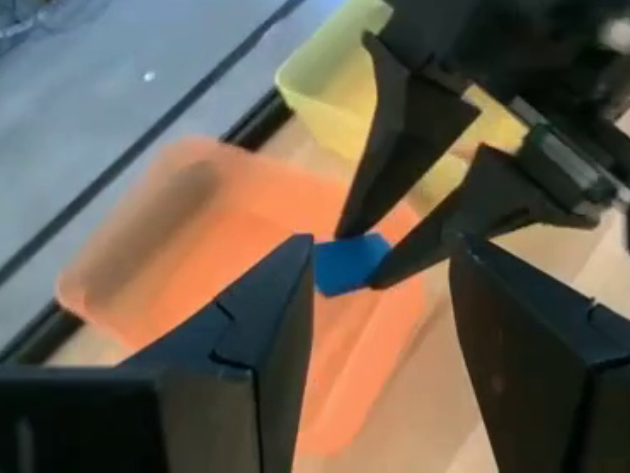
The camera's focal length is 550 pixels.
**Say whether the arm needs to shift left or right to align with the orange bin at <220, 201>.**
The answer is left.

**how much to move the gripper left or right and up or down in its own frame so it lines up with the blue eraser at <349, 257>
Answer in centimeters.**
It's 0.3 cm to the left and 4.9 cm down.

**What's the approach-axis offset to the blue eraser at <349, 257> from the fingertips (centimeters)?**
Looks like 9.4 cm.

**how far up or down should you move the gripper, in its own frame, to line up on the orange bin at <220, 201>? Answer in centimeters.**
The gripper's vertical error to the orange bin at <220, 201>, expressed in its own frame, is 10.4 cm down.

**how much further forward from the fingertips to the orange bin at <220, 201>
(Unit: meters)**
Roughly 0.281 m ahead of the tips.

